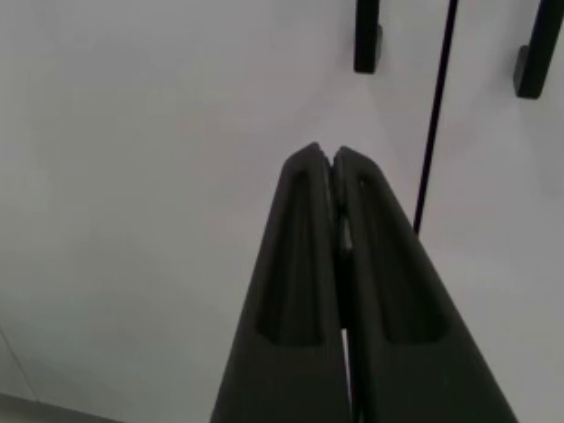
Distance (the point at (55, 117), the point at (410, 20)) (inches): 9.2
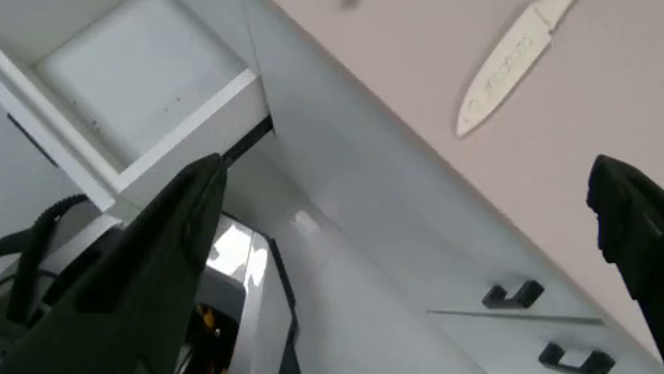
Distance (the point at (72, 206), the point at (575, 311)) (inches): 32.0
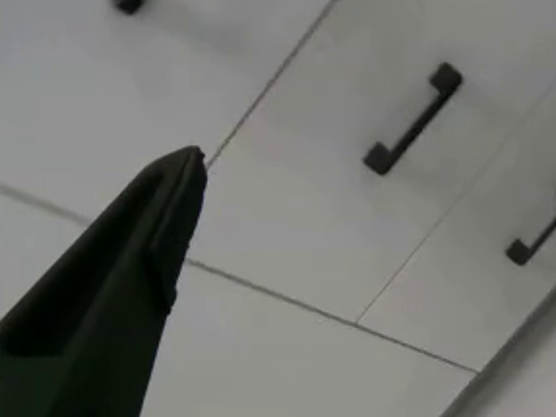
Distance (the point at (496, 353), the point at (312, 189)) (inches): 12.3
